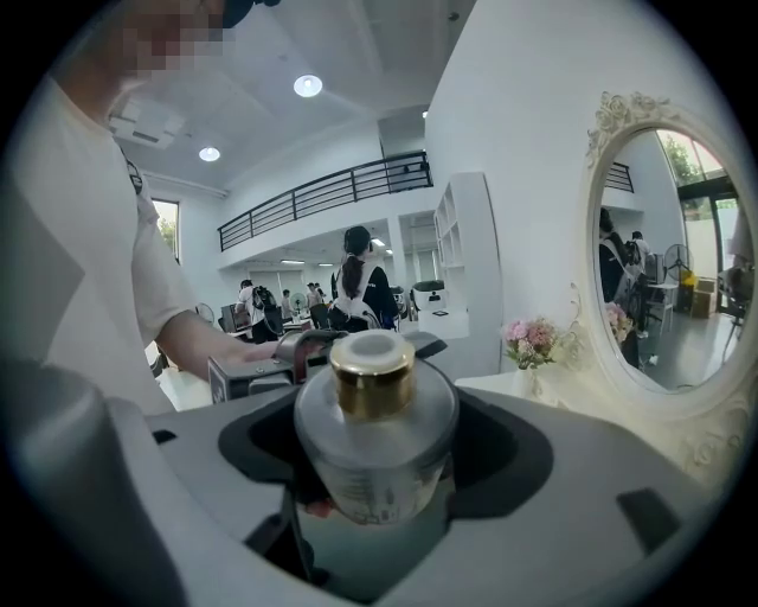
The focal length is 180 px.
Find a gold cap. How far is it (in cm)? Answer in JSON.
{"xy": [372, 363], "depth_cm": 7.0}
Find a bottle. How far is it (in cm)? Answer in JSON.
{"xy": [377, 414], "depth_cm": 7.0}
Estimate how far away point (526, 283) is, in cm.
74.8
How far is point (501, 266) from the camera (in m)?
1.03
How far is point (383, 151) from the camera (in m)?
3.26
